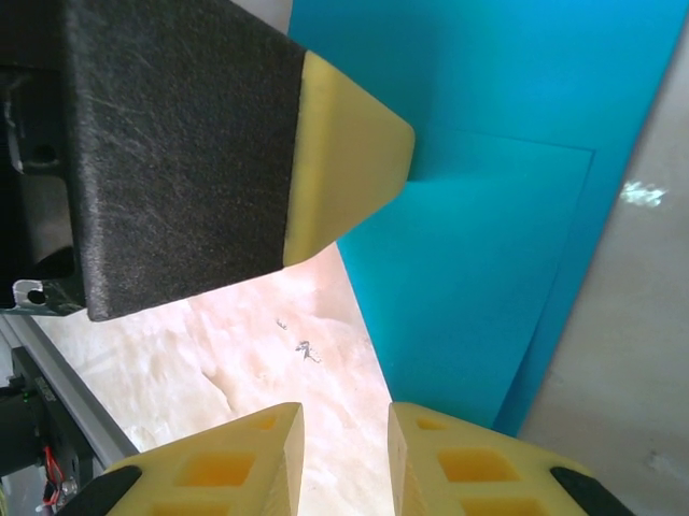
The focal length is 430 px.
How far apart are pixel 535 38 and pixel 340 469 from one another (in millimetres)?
124

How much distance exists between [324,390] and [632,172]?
0.10 m

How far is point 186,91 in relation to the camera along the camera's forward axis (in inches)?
1.96

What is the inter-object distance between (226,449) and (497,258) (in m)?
0.06

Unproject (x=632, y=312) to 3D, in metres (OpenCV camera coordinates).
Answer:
(0.051, 0.009, 0.074)

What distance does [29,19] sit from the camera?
46mm

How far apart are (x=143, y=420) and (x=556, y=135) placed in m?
0.24

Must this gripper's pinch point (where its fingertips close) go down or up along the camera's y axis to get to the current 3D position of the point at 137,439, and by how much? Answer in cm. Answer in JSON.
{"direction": "down", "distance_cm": 6.7}

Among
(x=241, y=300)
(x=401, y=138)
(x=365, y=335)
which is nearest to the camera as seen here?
(x=401, y=138)

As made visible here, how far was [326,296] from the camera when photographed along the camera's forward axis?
126 millimetres

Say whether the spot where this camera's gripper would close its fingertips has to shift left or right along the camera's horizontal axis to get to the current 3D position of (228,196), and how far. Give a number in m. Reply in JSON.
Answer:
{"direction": "left", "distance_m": 0.017}

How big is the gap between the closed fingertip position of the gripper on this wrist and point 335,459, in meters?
0.05

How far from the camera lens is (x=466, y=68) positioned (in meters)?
0.09

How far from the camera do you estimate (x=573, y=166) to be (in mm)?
78

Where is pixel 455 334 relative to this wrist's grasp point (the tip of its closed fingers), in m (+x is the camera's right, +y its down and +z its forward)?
(0.025, -0.019, 0.005)

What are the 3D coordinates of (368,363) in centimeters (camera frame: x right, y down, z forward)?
(0.7, 2.8, 11.8)

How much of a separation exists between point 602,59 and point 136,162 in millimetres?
77

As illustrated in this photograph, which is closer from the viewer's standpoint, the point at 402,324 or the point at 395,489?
the point at 395,489

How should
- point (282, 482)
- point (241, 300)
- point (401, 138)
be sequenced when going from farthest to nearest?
point (241, 300) → point (401, 138) → point (282, 482)

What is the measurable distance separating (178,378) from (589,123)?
0.625 feet

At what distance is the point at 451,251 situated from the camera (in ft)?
0.32

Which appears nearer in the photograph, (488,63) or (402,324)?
(488,63)

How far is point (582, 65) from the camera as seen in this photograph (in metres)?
0.07

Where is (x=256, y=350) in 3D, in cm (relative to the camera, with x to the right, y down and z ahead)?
(-3.2, 3.2, 15.3)

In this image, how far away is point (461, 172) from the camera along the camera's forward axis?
0.303ft

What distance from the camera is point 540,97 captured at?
0.261 ft

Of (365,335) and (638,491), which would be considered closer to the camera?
(638,491)
